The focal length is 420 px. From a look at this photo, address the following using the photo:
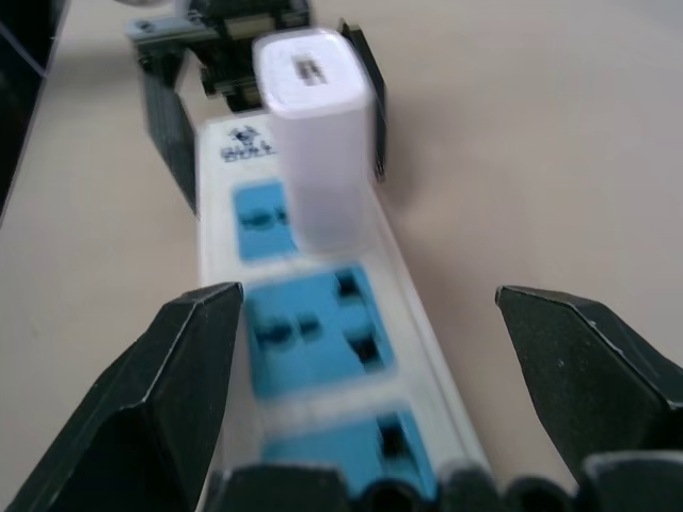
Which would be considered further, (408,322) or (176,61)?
(176,61)

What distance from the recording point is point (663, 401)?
5.9cm

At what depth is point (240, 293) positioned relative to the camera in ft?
0.361

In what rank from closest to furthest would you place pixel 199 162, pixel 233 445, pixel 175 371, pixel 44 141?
pixel 175 371
pixel 233 445
pixel 199 162
pixel 44 141

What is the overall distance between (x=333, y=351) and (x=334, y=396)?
11mm

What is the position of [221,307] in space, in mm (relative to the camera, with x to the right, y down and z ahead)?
(-25, 11, 91)

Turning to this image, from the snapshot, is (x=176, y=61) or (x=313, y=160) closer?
(x=313, y=160)

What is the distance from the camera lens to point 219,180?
0.480ft

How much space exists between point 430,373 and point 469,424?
0.046 ft

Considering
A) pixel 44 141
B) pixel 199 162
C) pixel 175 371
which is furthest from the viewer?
pixel 44 141

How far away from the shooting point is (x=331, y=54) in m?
0.109

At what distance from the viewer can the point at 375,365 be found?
10.3cm

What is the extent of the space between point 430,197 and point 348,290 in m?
0.083

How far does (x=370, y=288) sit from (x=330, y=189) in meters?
0.029

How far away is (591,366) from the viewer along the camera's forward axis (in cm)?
6.9

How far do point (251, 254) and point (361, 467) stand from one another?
0.064 meters

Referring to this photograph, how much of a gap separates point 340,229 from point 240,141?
0.216 ft

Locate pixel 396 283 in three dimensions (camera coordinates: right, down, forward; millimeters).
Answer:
(17, 8, 118)

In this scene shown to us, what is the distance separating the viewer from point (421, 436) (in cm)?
9.5

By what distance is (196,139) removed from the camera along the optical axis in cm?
16.5

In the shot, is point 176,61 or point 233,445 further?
point 176,61

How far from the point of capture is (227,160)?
15.3 centimetres

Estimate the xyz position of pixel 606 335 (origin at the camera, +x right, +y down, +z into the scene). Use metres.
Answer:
(0.043, 0.013, 0.067)
